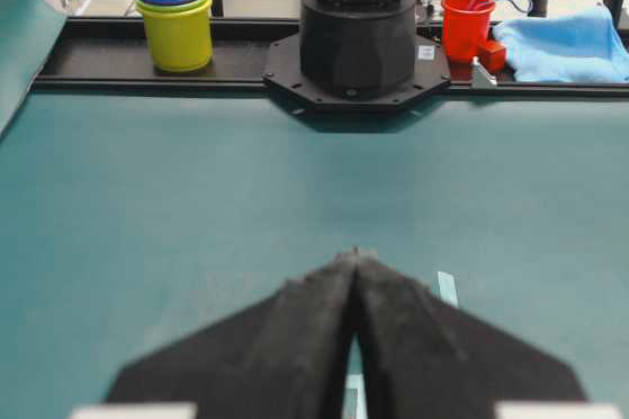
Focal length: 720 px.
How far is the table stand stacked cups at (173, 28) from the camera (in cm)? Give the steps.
Actual size ≈ 6.6 cm
Edges: (144, 28), (209, 28)
Apparent size = 209 − 144 = 65 px
Distance = focal length × actual size ÷ apparent size = 720 × 6.6 ÷ 65 = 73.1 cm
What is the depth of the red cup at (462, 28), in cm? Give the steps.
Actual size ≈ 4.8 cm
Edges: (442, 28), (488, 28)
Apparent size = 488 − 442 = 46 px
Distance = focal length × actual size ÷ apparent size = 720 × 4.8 ÷ 46 = 75.1 cm
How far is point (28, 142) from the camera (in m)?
0.66
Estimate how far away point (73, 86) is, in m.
0.73
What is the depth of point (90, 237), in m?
0.55
